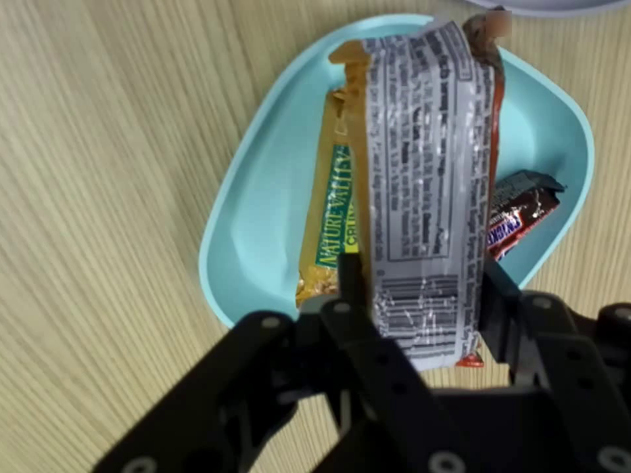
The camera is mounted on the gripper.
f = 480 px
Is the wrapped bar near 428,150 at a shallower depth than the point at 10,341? Yep.
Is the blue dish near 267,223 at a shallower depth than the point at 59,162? Nope.
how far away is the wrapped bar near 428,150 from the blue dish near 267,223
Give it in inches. Around 5.4 inches.
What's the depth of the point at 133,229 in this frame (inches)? Around 9.6 inches.
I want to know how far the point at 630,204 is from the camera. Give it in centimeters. Around 30.6 centimeters.
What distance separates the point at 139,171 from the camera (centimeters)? Around 22.7 centimeters.
